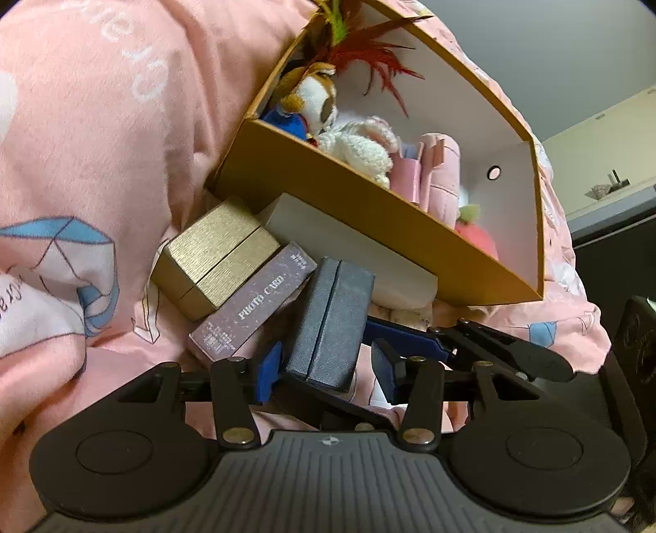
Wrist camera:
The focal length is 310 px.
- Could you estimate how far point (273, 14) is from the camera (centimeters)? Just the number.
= 19.7
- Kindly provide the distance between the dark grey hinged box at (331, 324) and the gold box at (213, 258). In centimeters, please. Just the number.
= 7.1
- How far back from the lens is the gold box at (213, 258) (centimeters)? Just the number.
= 15.4
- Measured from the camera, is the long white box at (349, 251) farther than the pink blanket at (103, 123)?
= yes
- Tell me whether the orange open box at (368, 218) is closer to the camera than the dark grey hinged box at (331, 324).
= no
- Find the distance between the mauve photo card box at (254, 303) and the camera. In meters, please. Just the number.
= 0.166
